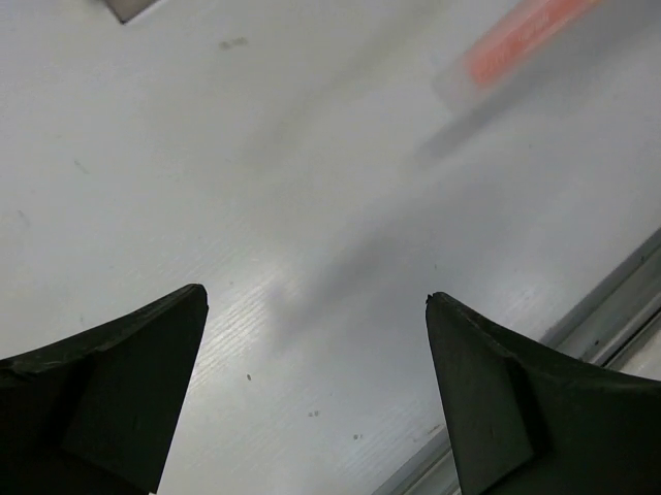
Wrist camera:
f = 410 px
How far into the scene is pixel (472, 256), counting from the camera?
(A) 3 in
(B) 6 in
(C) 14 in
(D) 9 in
C

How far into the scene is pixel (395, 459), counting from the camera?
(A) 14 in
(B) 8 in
A

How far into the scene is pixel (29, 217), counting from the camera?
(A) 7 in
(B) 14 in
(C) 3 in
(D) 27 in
B

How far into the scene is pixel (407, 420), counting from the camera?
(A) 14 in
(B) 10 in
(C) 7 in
A

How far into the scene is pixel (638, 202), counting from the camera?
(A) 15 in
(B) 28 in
A

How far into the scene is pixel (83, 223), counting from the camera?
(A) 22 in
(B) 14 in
B

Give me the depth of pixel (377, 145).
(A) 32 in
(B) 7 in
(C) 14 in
C

